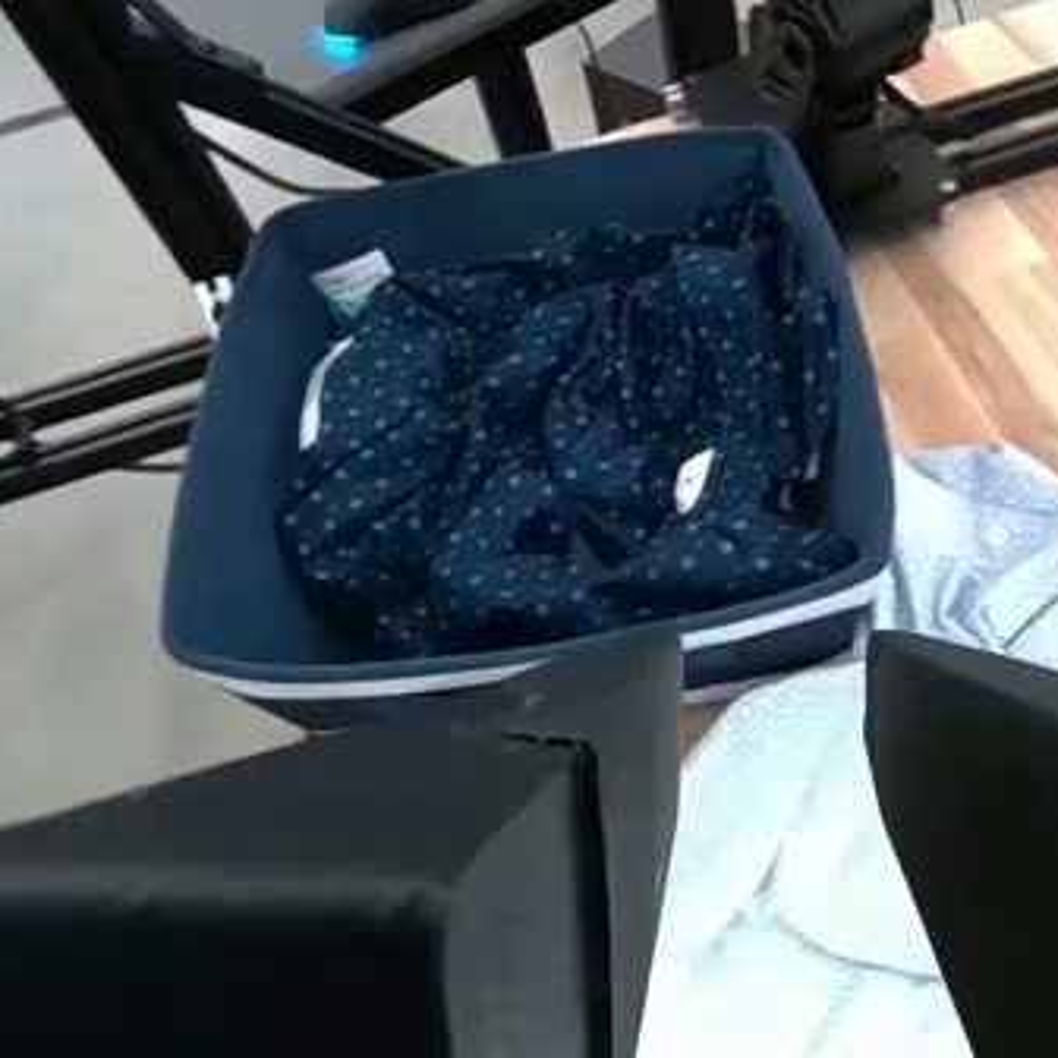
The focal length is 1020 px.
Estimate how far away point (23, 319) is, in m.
2.148
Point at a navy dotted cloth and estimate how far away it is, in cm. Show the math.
Pixel: (546, 369)
Opposite edges: (280, 514), (835, 368)
Size in the image = sqrt((835 - 280)^2 + (514 - 368)^2) = 574 px
Physical size ≈ 26.2 cm
Depth = focal length * physical size / size in the image = 1020 * 26.2 / 574 = 46.6 cm
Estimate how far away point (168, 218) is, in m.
0.520
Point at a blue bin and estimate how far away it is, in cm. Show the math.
Pixel: (247, 631)
Opposite edges: (187, 458), (877, 397)
Size in the image = sqrt((877 - 187)^2 + (458 - 397)^2) = 693 px
Physical size ≈ 29.4 cm
Depth = focal length * physical size / size in the image = 1020 * 29.4 / 693 = 43.3 cm
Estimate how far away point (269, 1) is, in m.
0.830
